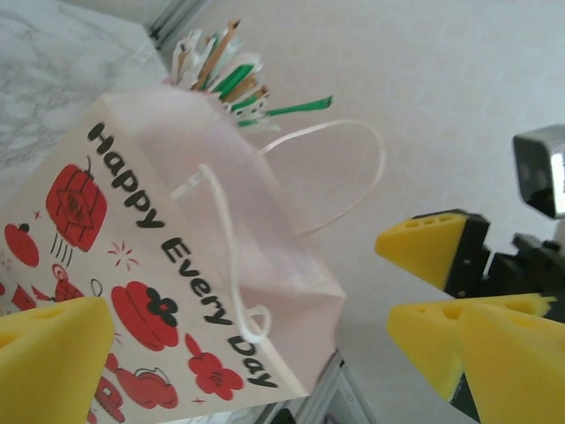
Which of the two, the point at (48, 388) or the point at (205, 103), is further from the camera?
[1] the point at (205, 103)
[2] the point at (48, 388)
[1] the point at (205, 103)
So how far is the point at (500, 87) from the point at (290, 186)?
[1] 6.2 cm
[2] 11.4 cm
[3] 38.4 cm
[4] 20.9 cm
[3] 38.4 cm
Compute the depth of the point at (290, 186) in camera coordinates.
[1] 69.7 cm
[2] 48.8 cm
[1] 69.7 cm
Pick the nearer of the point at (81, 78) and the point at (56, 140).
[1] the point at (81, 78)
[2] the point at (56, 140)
[2] the point at (56, 140)
